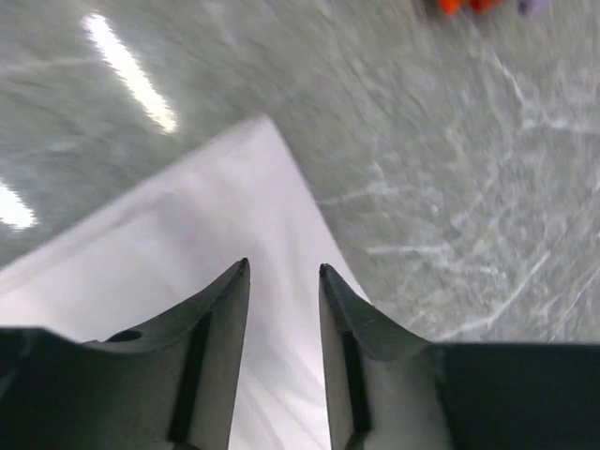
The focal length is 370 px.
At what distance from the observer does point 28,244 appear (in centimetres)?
17.5

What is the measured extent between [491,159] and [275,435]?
27.5cm

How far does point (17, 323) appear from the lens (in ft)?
0.591

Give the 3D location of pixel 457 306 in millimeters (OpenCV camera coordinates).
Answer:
(142, 70, 325)

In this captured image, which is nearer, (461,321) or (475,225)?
(475,225)

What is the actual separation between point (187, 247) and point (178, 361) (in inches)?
5.88

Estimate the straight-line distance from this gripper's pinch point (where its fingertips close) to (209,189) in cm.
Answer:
8.2

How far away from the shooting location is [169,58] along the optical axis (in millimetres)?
182

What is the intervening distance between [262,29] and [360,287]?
179 millimetres

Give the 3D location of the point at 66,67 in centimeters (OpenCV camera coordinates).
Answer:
(-10.6, -7.3, 16.5)

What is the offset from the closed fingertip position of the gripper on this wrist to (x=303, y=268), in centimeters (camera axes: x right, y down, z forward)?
(0.9, 1.0, 9.6)

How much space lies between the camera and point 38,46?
16.0cm

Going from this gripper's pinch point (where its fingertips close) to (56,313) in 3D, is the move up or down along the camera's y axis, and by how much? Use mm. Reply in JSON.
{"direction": "down", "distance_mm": 27}

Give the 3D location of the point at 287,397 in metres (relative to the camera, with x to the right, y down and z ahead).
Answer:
(-0.008, 0.123, 0.265)

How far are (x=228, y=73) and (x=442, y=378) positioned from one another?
19.6 cm

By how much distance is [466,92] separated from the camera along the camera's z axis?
271 millimetres

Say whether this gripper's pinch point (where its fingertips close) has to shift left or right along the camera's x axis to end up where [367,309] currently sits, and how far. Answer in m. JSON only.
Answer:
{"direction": "right", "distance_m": 0.024}

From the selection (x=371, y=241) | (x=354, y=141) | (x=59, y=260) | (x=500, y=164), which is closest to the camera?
(x=59, y=260)

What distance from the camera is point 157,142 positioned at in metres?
0.189

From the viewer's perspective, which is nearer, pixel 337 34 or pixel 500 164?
pixel 337 34

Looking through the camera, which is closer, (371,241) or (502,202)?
(371,241)

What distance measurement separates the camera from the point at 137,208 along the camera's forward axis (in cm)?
19.2

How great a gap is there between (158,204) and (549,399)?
193 mm

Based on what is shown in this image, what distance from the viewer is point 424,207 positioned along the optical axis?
27.9cm

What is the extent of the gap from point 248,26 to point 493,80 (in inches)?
7.74

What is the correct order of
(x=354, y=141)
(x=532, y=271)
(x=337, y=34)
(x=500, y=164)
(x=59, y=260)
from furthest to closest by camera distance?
1. (x=532, y=271)
2. (x=500, y=164)
3. (x=354, y=141)
4. (x=337, y=34)
5. (x=59, y=260)

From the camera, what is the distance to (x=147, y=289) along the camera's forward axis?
0.669ft
